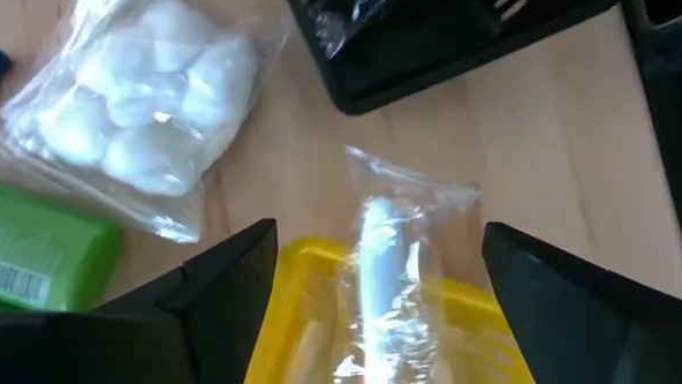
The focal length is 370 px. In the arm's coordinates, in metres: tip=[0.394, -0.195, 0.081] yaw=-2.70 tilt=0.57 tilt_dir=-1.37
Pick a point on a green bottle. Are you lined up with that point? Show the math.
Green bottle: pixel (35, 251)
Where the gripper would land: (351, 248)
Offset right in the picture ≈ -0.114 m
Offset up in the picture ≈ -0.001 m
Picture right, in the arm's axes = (cos(yaw), sin(yaw)) = (cos(-2.70), sin(-2.70)) = (-0.904, -0.427)
Picture up, in the arm's axes = (-sin(yaw), cos(yaw)) = (0.427, -0.904)
Move = offset right · picture right + offset up · picture up = -0.114 · (-0.904, -0.427) + (-0.001) · (0.427, -0.904) = (0.103, 0.050) m
Target = tip + move = (0.394, -0.195) + (0.103, 0.050) = (0.497, -0.145) m
Distance to move = √(0.103² + 0.050²) = 0.114 m
Lined up (within 0.02 m)? 0.114 ≥ 0.02, so no
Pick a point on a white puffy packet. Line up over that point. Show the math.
White puffy packet: pixel (138, 100)
Where the gripper would land: (351, 248)
Offset right in the picture ≈ -0.083 m
Offset up in the picture ≈ 0.053 m
Picture right, in the arm's axes = (cos(yaw), sin(yaw)) = (cos(-2.70), sin(-2.70)) = (-0.904, -0.427)
Picture up, in the arm's axes = (-sin(yaw), cos(yaw)) = (0.427, -0.904)
Move = offset right · picture right + offset up · picture up = -0.083 · (-0.904, -0.427) + 0.053 · (0.427, -0.904) = (0.098, -0.012) m
Target = tip + move = (0.394, -0.195) + (0.098, -0.012) = (0.492, -0.207) m
Distance to move = √(0.098² + (-0.012)²) = 0.099 m
Lined up before the move (within 0.02 m)? 0.099 ≥ 0.02, so no
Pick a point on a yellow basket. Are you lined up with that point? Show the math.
Yellow basket: pixel (311, 271)
Where the gripper would land: (351, 248)
Offset right in the picture ≈ -0.018 m
Offset up in the picture ≈ -0.009 m
Picture right, in the arm's axes = (cos(yaw), sin(yaw)) = (cos(-2.70), sin(-2.70)) = (-0.904, -0.427)
Picture up, in the arm's axes = (-sin(yaw), cos(yaw)) = (0.427, -0.904)
Move = offset right · picture right + offset up · picture up = -0.018 · (-0.904, -0.427) + (-0.009) · (0.427, -0.904) = (0.012, 0.016) m
Target = tip + move = (0.394, -0.195) + (0.012, 0.016) = (0.406, -0.179) m
Distance to move = √(0.012² + 0.016²) = 0.02000 m
Lined up (within 0.02 m)? 0.02000 ≥ 0.02, so no
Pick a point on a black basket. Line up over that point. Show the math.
Black basket: pixel (439, 15)
Where the gripper would land: (351, 248)
Offset right in the picture ≈ 0.035 m
Offset up in the picture ≈ 0.099 m
Picture right, in the arm's axes = (cos(yaw), sin(yaw)) = (cos(-2.70), sin(-2.70)) = (-0.904, -0.427)
Picture up, in the arm's axes = (-sin(yaw), cos(yaw)) = (0.427, -0.904)
Move = offset right · picture right + offset up · picture up = 0.035 · (-0.904, -0.427) + 0.099 · (0.427, -0.904) = (0.011, -0.104) m
Target = tip + move = (0.394, -0.195) + (0.011, -0.104) = (0.405, -0.299) m
Distance to move = √(0.011² + (-0.104)²) = 0.105 m
Lined up before the move (within 0.02 m)? 0.105 ≥ 0.02, so no
